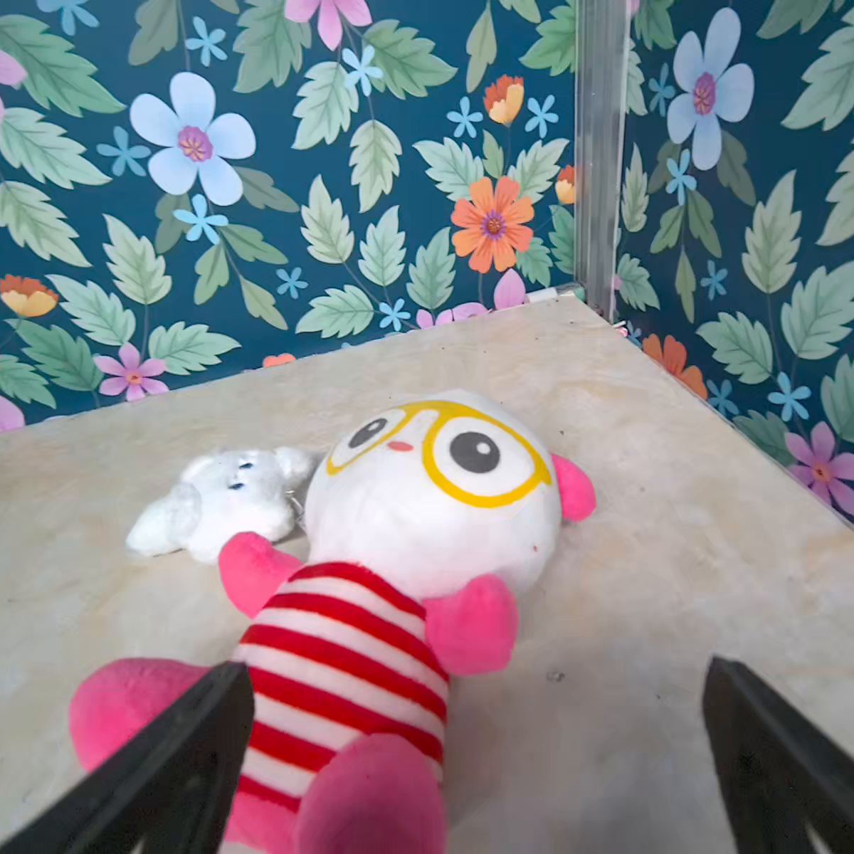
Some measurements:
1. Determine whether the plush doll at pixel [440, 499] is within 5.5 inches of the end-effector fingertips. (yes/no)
Yes.
